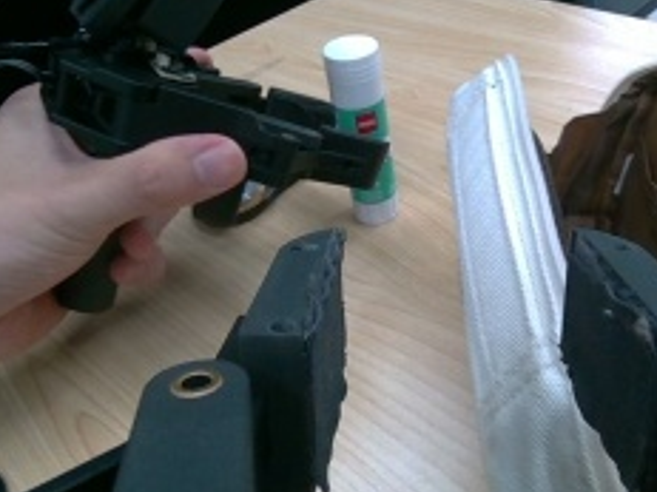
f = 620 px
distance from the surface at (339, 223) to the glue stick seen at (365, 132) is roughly 63 millimetres
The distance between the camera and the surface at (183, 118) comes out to 226 millimetres.
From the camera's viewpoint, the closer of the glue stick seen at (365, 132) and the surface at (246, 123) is the surface at (246, 123).
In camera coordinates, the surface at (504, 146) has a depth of 178 millimetres.
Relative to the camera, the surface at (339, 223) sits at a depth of 341 millimetres.
